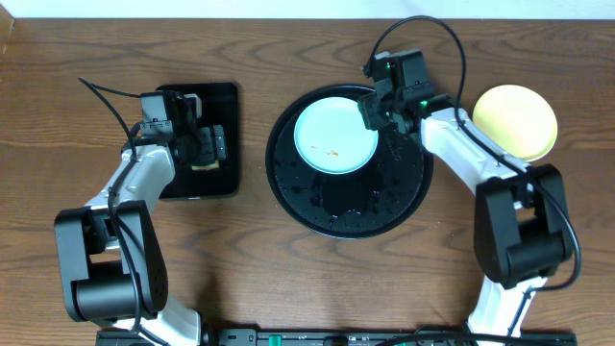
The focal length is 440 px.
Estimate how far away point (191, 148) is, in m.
0.793
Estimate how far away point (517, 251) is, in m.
0.493
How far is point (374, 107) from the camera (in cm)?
82.8
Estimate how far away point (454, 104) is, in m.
0.655
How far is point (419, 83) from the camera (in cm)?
70.6
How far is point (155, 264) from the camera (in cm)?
48.6
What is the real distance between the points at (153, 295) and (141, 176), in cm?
15.8
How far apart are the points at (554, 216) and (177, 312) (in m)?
0.503
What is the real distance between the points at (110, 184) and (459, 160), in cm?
44.5
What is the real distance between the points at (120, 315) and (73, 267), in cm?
7.2
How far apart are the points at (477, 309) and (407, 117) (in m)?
0.307
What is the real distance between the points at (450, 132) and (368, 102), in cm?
24.9
